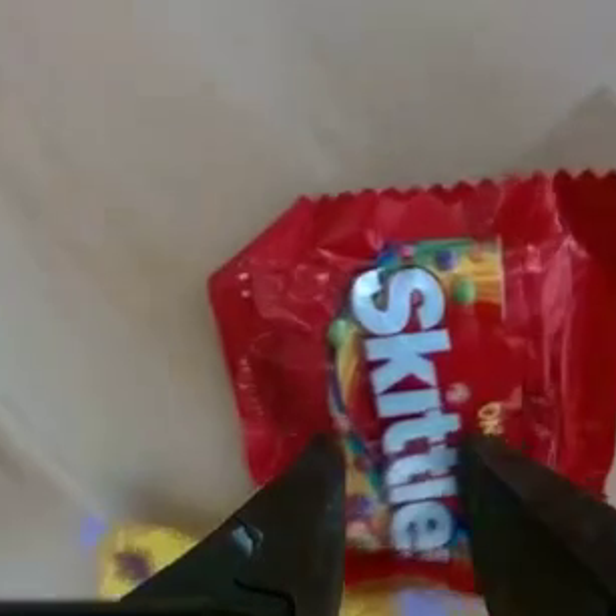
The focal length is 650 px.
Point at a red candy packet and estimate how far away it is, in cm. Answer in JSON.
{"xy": [422, 308], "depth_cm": 10.3}
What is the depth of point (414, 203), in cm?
10.4
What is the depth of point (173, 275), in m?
0.125
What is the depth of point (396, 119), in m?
0.106
